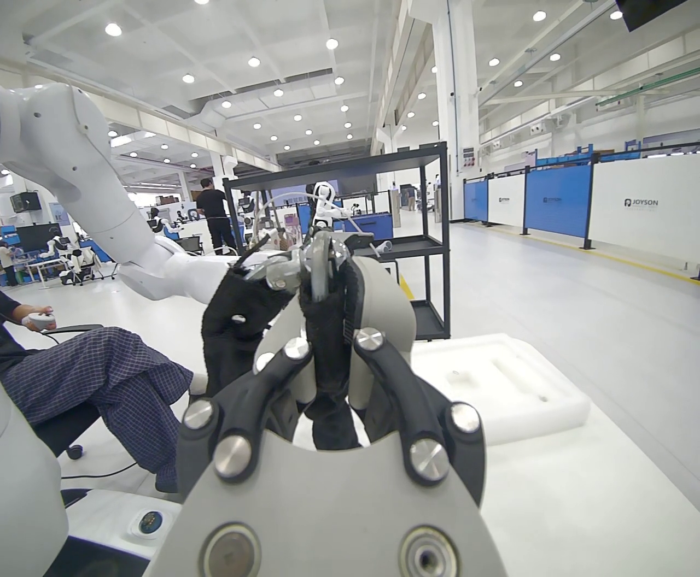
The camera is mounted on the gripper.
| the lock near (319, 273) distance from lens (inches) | 4.0 |
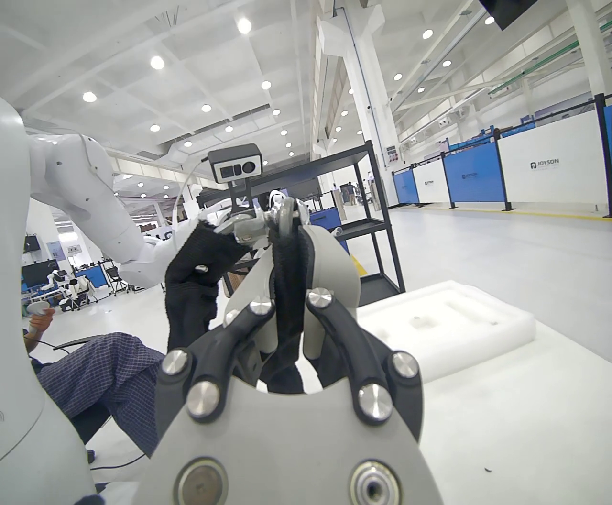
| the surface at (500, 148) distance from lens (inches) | 116.4 |
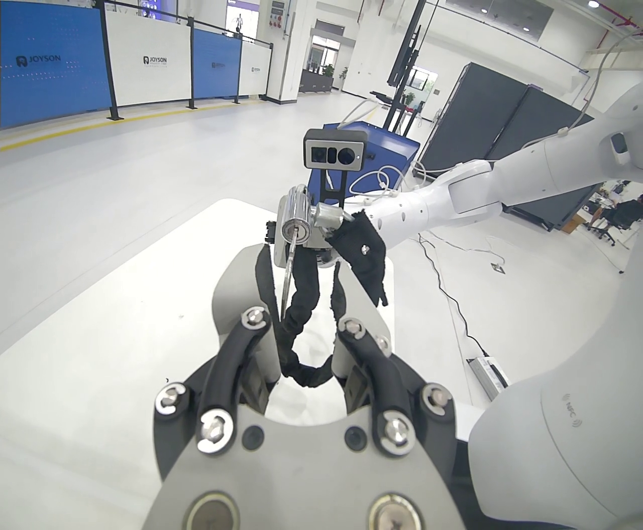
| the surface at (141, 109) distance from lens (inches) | 124.4 |
